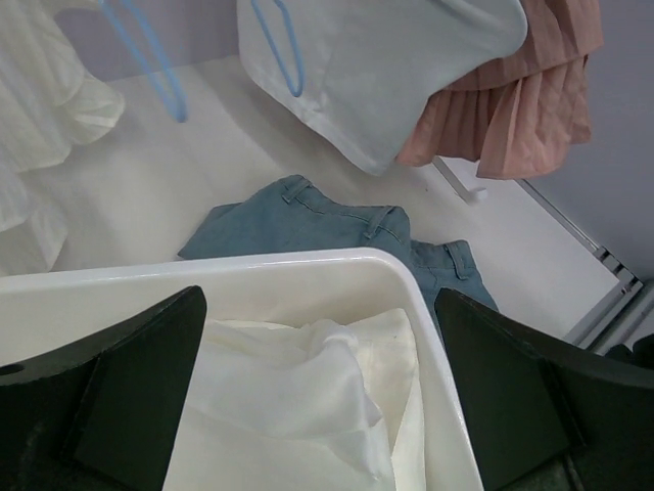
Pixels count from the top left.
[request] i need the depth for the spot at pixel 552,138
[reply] 378 mm.
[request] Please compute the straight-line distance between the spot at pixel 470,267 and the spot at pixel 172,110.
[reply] I'd say 499 mm.
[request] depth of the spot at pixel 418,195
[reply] The camera is 634 mm from the spot at pixel 418,195.
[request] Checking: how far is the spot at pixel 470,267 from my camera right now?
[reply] 535 mm.
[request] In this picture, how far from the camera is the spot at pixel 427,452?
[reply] About 303 mm.
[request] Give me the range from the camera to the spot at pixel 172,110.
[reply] 611 mm, roughly.
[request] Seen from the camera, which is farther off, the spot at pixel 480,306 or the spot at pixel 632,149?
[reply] The spot at pixel 632,149, it's more distant.
